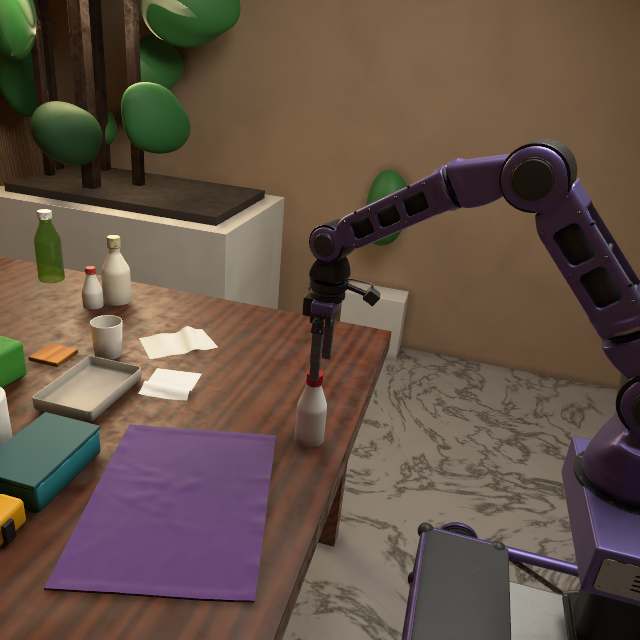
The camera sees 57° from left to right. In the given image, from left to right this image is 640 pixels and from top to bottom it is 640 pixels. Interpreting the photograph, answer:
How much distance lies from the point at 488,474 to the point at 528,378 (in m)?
0.927

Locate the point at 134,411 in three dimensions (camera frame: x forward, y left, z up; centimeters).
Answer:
(124.4, 39.4, -19.4)

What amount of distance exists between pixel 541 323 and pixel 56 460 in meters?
2.623

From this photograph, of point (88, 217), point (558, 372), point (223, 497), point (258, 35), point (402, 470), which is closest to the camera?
point (223, 497)

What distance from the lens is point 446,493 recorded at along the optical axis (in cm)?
223.2

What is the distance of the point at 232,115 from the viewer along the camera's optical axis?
3.063 metres

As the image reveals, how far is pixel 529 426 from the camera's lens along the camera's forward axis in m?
2.700

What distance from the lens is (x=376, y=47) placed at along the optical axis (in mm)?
2757

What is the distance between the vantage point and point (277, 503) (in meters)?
1.031

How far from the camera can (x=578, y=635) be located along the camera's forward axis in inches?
39.46

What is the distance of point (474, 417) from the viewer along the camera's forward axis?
272.9cm

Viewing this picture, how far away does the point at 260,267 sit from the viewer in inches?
112.92

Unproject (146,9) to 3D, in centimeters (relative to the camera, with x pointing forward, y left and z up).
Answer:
(253.0, 74.9, 134.0)

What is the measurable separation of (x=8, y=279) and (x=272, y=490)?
1240 millimetres

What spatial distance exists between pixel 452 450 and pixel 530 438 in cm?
40.0

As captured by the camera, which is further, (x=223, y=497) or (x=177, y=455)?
(x=177, y=455)

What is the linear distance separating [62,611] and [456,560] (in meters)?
0.720

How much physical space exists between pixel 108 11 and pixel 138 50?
65.6cm

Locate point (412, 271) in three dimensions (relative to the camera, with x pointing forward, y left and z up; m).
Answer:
(3.133, -0.494, 0.259)

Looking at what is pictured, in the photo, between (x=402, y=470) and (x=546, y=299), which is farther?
(x=546, y=299)

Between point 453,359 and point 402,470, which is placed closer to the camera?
point 402,470

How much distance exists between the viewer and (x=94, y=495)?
3.289 feet

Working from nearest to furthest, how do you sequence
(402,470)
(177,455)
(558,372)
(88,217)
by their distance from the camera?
1. (177,455)
2. (402,470)
3. (88,217)
4. (558,372)
